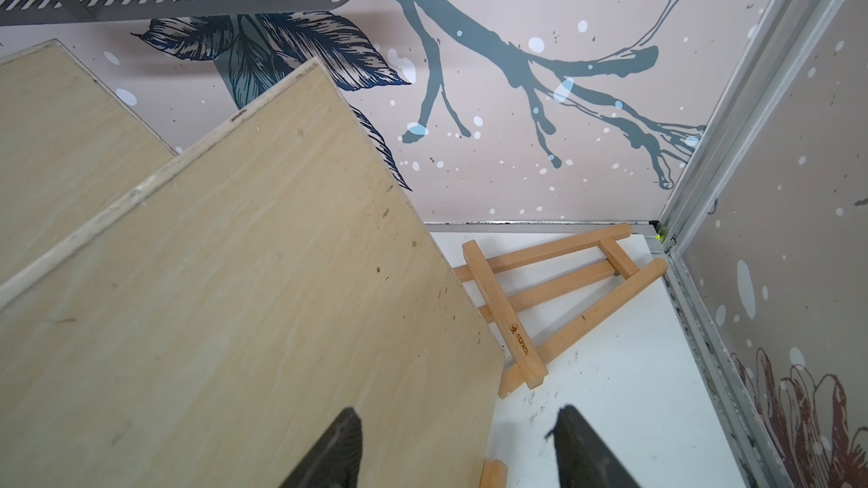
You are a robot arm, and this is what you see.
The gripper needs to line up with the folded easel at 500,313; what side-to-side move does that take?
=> About 1.9 in right.
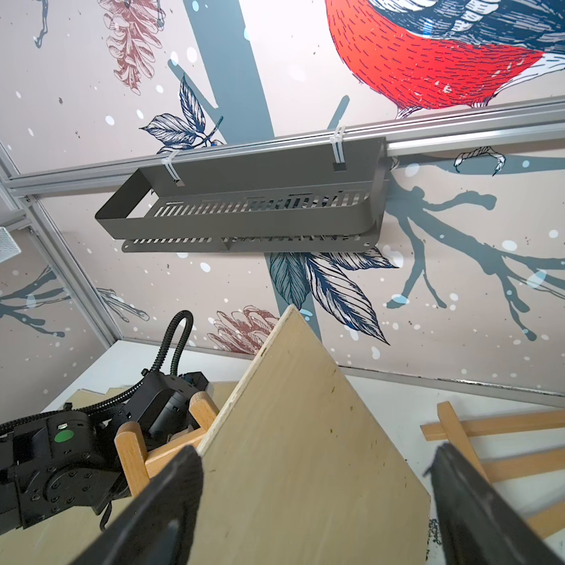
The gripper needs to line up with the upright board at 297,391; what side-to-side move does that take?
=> About 0.7 in left.
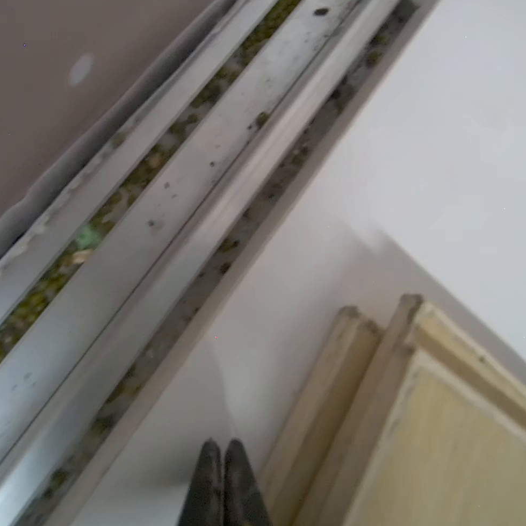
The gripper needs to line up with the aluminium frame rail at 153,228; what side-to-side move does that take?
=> About 1.0 in left.
